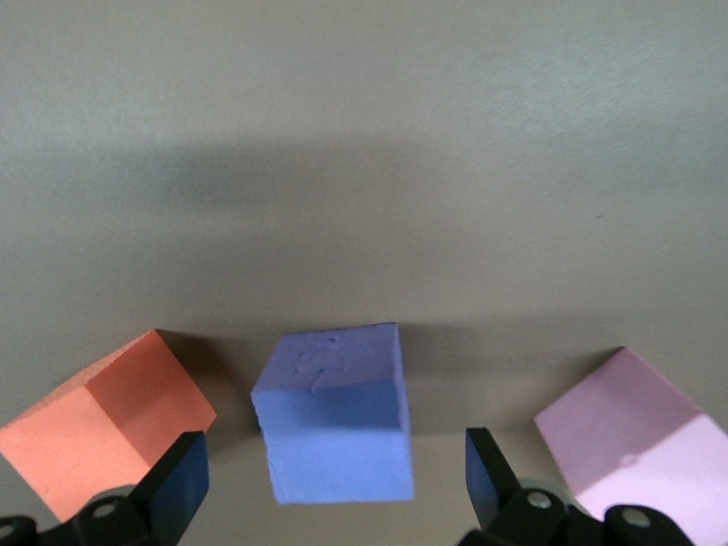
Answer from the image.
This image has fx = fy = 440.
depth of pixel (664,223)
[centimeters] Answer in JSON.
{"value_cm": 20.3}
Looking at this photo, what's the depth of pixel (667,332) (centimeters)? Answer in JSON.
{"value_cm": 21.7}
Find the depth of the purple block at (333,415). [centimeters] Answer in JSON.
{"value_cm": 17.7}
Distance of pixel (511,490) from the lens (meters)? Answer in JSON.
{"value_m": 0.112}
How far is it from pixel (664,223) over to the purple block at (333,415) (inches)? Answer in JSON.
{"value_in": 6.8}
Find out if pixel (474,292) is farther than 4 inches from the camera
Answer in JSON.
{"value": true}
